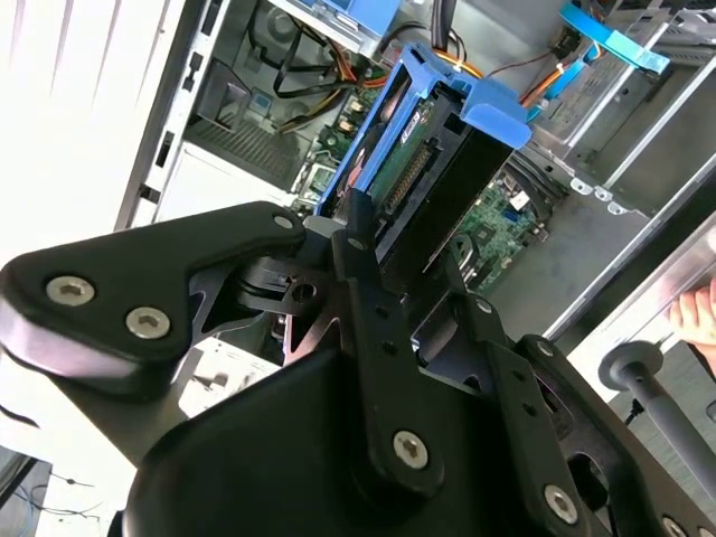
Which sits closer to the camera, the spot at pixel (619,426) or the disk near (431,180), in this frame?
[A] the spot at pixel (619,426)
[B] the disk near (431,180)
A
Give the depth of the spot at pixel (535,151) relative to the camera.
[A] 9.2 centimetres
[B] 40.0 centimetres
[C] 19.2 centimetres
B
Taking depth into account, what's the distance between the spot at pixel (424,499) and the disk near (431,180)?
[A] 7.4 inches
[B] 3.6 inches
B
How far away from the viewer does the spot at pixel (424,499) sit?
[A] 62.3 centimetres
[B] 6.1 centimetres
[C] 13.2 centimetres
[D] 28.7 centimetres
B
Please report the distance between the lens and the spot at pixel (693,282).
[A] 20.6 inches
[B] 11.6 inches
A
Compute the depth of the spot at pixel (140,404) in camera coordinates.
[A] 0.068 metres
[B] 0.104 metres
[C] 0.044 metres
A
